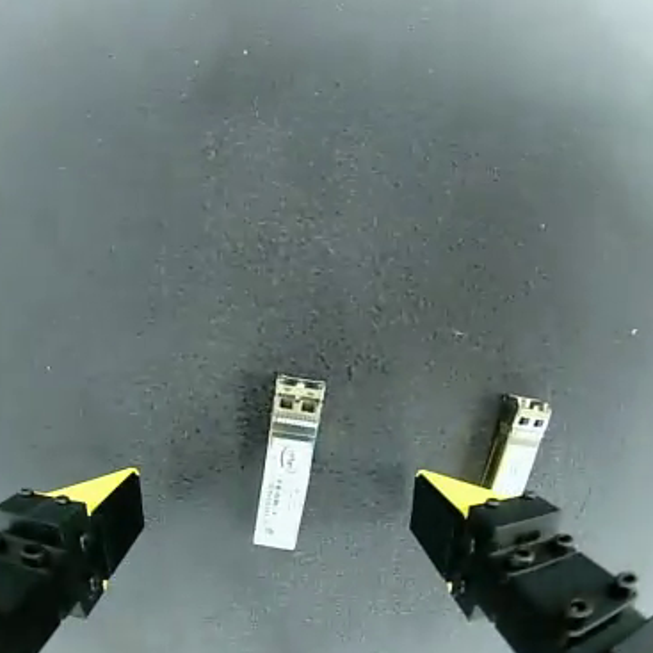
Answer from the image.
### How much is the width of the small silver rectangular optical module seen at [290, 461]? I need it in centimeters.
About 1.4 cm across.

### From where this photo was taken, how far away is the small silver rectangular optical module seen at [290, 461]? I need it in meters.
About 0.108 m.

